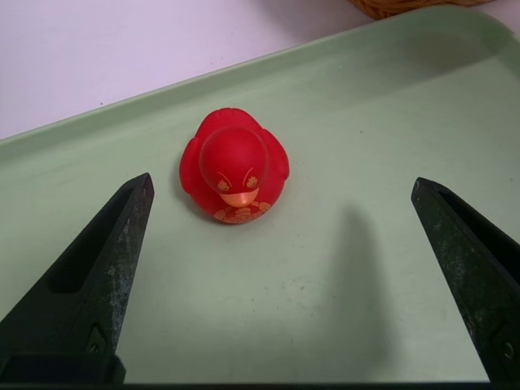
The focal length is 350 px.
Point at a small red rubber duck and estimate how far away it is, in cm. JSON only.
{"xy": [234, 161], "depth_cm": 12.7}
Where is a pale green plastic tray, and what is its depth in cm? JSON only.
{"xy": [299, 296], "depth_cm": 14.2}
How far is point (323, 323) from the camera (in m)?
0.14
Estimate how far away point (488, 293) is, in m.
0.08
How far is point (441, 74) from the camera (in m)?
0.20
